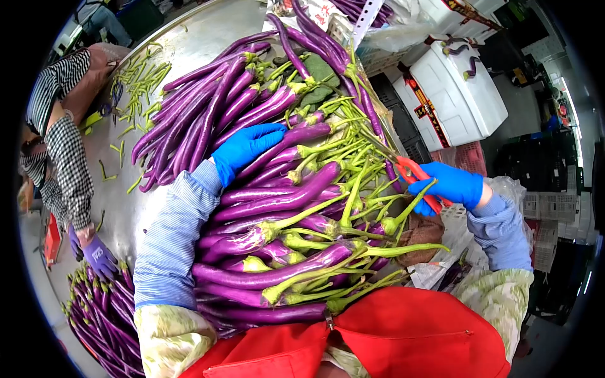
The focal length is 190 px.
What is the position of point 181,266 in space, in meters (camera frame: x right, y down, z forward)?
(-0.181, 0.109, 0.208)

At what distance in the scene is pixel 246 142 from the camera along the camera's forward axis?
287 millimetres

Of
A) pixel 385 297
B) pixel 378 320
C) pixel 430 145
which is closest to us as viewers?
pixel 378 320

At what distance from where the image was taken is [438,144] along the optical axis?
32.75 inches

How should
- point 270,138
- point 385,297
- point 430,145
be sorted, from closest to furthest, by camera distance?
point 385,297 < point 270,138 < point 430,145

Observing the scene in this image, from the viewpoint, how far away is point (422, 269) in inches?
15.63

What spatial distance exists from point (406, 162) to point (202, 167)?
0.315 m

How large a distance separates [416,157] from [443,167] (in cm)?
64.9

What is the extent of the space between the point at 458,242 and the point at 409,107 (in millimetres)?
806

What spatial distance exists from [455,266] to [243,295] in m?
0.961

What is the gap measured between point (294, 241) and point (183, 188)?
0.576 feet

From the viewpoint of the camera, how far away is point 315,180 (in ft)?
0.906

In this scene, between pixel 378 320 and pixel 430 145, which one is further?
pixel 430 145

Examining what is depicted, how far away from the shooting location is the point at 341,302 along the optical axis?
22.7 cm

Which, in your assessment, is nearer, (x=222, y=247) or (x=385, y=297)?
(x=222, y=247)

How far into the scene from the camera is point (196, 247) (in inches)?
10.41

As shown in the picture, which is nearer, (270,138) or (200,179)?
(200,179)

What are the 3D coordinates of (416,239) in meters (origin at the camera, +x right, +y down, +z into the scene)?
(0.246, 0.120, 0.398)

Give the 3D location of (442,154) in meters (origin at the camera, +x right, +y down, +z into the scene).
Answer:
(0.852, -0.225, 1.038)

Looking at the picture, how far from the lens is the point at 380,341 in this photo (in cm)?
11.8

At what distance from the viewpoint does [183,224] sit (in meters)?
0.222

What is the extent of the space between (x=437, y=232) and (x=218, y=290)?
468mm

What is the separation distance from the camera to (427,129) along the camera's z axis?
873 mm
